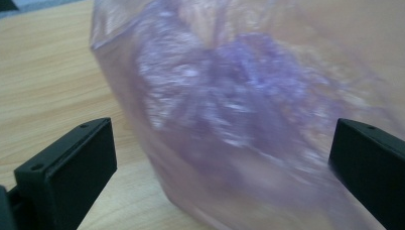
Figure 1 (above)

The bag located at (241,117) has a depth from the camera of 206 millimetres.
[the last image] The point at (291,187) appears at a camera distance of 177 millimetres.
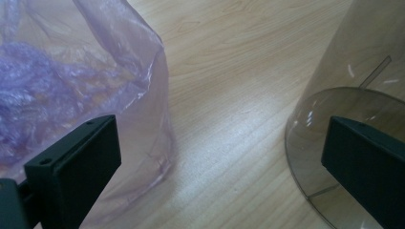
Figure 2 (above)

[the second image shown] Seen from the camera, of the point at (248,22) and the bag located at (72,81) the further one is the point at (248,22).
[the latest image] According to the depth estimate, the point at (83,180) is 64 millimetres from the camera.
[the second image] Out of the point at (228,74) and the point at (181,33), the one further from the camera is the point at (181,33).
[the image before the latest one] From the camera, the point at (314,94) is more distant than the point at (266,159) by 29 millimetres.
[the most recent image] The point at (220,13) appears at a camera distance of 270 millimetres.
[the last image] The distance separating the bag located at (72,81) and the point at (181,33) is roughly 131 millimetres.
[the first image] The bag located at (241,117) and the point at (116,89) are 129 millimetres apart.
